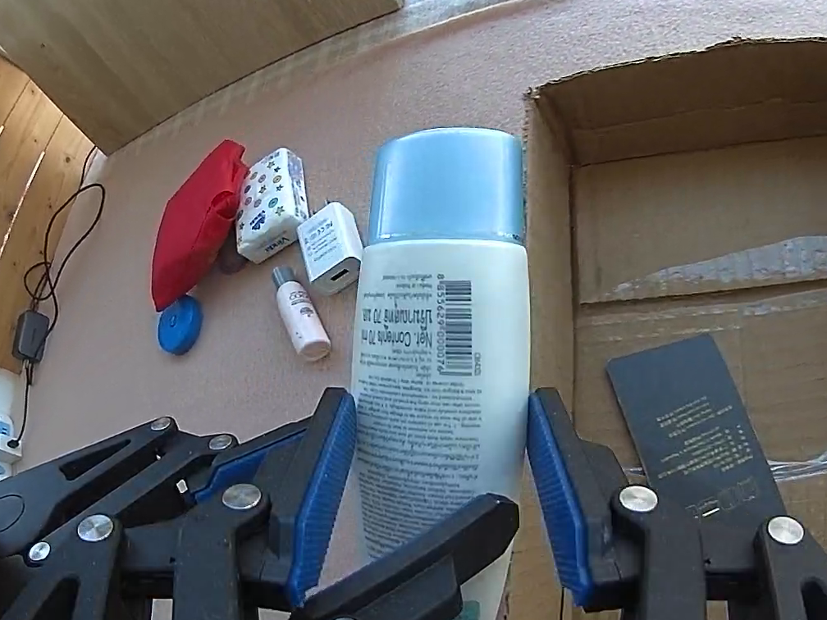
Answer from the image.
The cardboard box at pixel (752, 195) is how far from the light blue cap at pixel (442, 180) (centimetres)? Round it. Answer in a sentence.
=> Taking depth into account, the light blue cap at pixel (442, 180) and the cardboard box at pixel (752, 195) are 18 cm apart.
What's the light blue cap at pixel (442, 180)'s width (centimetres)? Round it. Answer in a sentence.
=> A grasp on the light blue cap at pixel (442, 180) requires a jaw opening of about 4 cm.
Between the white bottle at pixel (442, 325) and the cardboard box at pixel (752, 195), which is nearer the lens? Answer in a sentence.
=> Of the cardboard box at pixel (752, 195) and the white bottle at pixel (442, 325), the shallower in depth is the white bottle.
